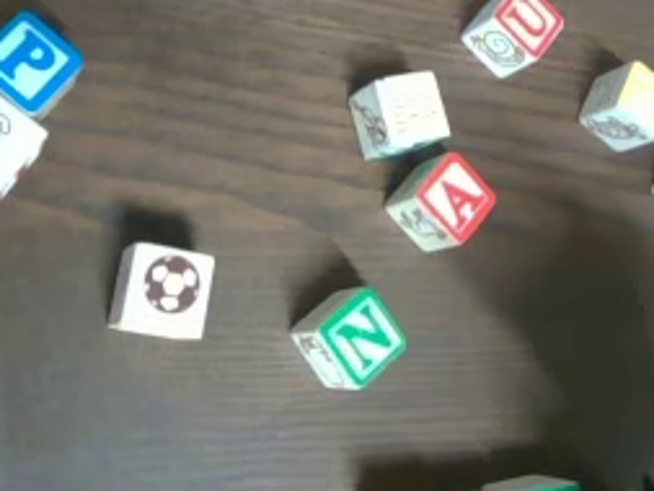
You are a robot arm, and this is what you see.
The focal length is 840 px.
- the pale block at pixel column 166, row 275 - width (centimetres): 3
